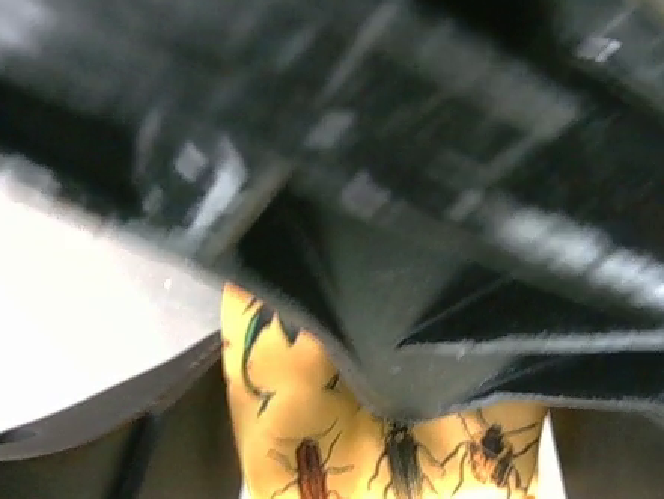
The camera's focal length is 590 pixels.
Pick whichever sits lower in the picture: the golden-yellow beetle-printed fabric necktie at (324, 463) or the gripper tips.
The golden-yellow beetle-printed fabric necktie at (324, 463)
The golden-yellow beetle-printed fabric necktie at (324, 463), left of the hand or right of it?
Left
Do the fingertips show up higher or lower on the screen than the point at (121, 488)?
Higher
